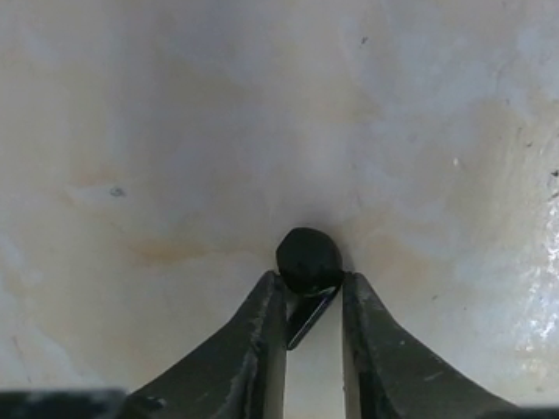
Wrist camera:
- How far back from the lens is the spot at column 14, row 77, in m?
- I'd estimate 0.140 metres.
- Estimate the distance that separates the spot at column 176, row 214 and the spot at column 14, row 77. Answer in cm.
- About 4.7 centimetres.
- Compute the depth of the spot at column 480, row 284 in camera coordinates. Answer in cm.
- It's 14.6 centimetres away.
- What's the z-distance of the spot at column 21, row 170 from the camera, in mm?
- About 147 millimetres from the camera.
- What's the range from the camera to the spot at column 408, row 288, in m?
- Its depth is about 0.148 metres.
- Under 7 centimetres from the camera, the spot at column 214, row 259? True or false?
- false
